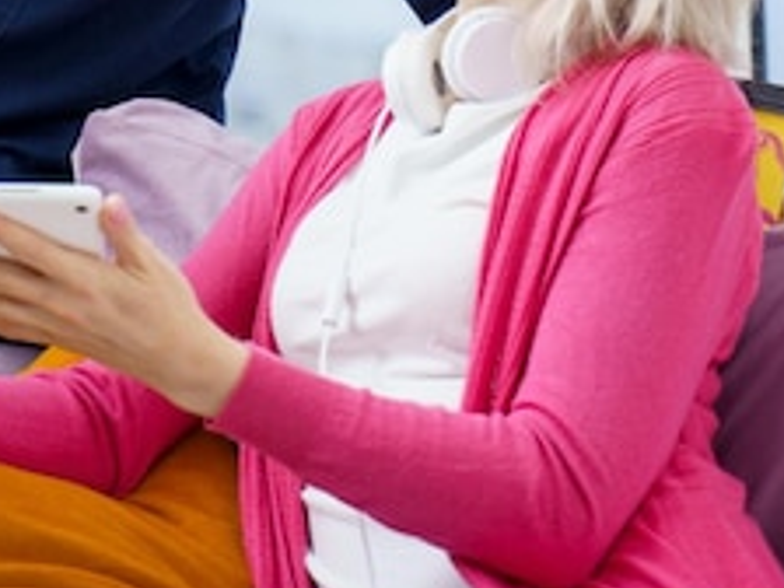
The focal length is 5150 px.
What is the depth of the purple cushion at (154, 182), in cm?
371.0
